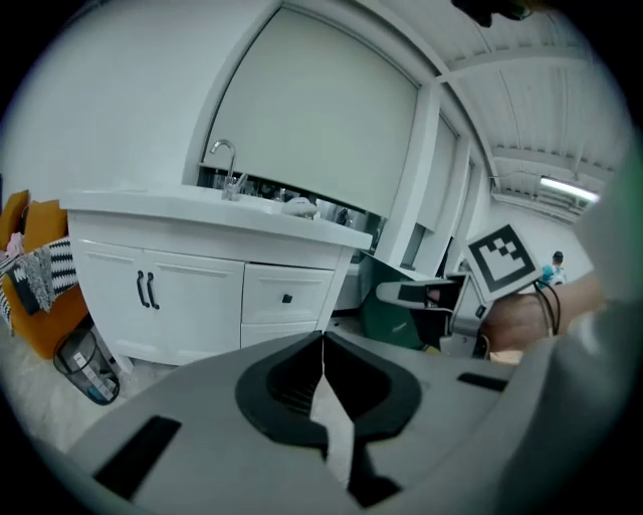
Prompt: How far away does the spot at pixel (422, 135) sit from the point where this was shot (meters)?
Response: 1.073 m

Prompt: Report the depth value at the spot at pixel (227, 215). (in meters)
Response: 0.304 m

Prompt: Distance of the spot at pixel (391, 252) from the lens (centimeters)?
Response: 134.1 cm

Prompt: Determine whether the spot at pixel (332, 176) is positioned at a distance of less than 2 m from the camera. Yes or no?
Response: yes

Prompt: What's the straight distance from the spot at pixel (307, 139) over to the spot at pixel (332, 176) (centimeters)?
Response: 31.8 cm

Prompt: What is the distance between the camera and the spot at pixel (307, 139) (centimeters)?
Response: 89.3 cm

